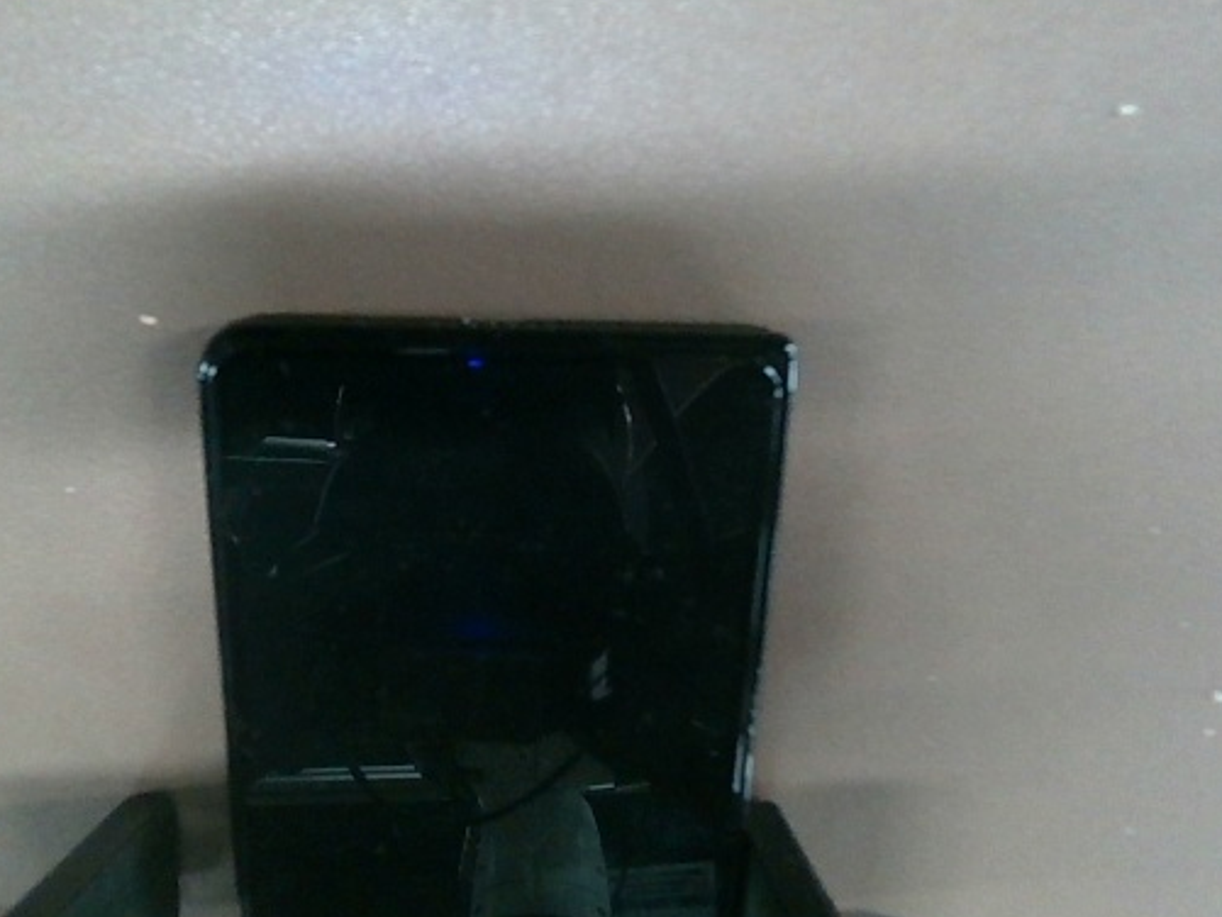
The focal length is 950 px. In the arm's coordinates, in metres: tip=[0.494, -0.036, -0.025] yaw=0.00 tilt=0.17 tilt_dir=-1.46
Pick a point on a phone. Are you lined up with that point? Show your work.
Phone: pixel (491, 530)
Where the gripper would land: (458, 822)
Error right in the picture ≈ 0.007 m
Error up in the picture ≈ 0.064 m
Picture right, in the arm's axes = (cos(yaw), sin(yaw)) = (cos(0.00), sin(0.00)) = (1.000, 0.000)
Picture up, in the arm's axes = (-sin(yaw), cos(yaw)) = (0.000, 1.000)
Move = error right · picture right + error up · picture up = 0.007 · (1.000, 0.000) + 0.064 · (0.000, 1.000) = (0.007, 0.064) m
New position = tip + move = (0.494, -0.036) + (0.007, 0.064) = (0.501, 0.028) m
Length of the move = √(0.007² + 0.064²) = 0.064 m
Lined up (within 0.02 m)? 0.064 ≥ 0.02, so no
